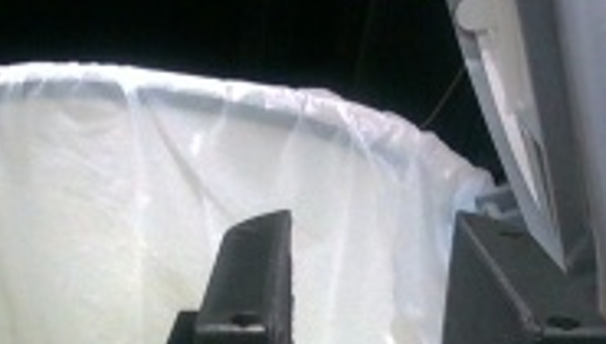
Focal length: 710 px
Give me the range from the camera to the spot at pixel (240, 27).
1893 mm

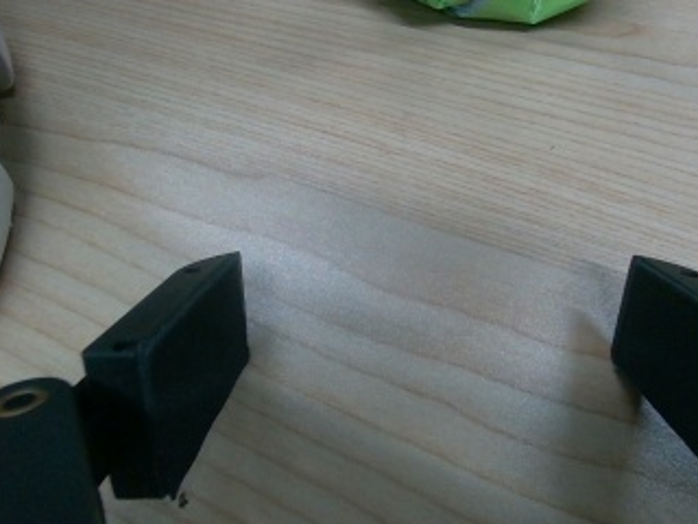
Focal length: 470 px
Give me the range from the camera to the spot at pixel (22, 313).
113 mm

